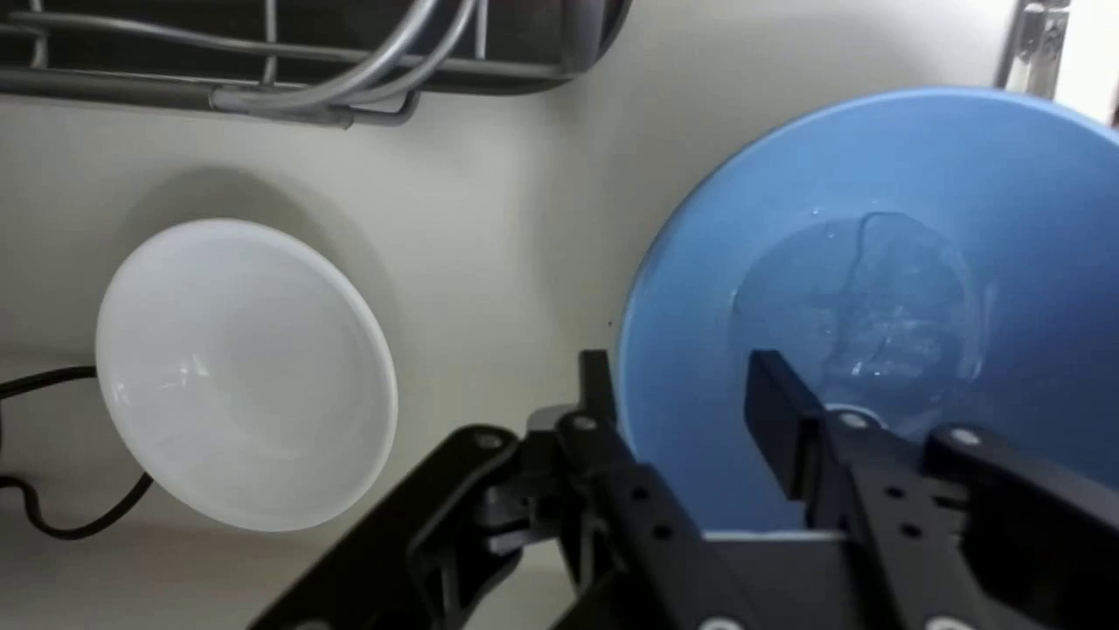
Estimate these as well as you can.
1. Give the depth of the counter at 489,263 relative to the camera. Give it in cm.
Close to 27.1cm.
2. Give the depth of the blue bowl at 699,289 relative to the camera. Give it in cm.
Close to 21.9cm.
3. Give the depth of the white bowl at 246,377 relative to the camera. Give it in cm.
Close to 29.9cm.
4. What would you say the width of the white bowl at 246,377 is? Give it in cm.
Around 13.9cm, I'd say.
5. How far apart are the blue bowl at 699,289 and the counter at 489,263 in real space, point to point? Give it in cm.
About 9.4cm, straight-line.
